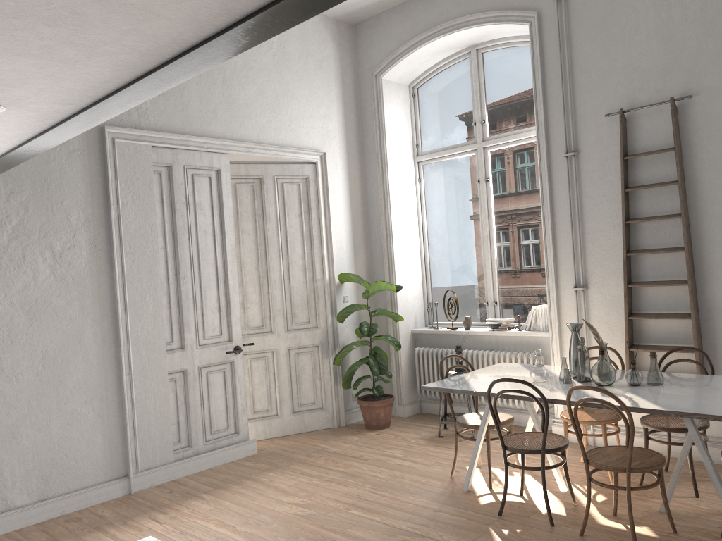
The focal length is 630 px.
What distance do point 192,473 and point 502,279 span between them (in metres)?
3.55

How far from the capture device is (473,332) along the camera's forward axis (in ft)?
21.1

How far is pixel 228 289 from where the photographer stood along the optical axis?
5768 mm

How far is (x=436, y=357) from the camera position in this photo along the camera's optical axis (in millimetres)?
6695

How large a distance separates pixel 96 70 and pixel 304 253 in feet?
14.0

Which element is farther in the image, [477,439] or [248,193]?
[248,193]

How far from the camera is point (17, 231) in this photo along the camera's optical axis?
449cm

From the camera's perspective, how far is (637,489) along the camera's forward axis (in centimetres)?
345

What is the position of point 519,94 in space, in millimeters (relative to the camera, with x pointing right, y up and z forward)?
(1587, 1825, 6269)

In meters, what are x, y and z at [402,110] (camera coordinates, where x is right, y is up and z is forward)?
(0.48, 1.87, 7.08)

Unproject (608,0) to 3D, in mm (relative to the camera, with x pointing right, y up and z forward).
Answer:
(2018, 2252, 5106)

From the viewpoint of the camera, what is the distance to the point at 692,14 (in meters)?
4.68

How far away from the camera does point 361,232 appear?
277 inches

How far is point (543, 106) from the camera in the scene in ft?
18.1

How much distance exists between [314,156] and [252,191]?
29.6 inches

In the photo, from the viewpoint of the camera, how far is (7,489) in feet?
14.3

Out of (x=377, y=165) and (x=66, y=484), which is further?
(x=377, y=165)

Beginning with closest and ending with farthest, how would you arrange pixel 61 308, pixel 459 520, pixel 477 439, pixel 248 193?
pixel 459 520 → pixel 477 439 → pixel 61 308 → pixel 248 193

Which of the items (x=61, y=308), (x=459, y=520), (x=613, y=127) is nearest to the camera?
(x=459, y=520)

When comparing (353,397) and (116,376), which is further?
(353,397)

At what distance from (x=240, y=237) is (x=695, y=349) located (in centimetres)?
415

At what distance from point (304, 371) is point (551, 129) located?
3379mm

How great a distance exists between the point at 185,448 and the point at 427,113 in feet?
14.3
